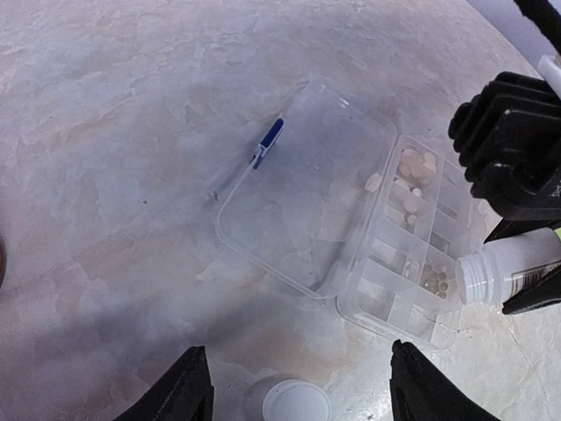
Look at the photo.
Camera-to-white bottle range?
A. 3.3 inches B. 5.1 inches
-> B
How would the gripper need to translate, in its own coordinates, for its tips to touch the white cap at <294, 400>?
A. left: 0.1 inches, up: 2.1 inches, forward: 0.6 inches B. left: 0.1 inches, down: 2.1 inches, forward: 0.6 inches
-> B
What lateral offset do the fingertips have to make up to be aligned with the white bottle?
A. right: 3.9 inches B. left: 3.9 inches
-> A
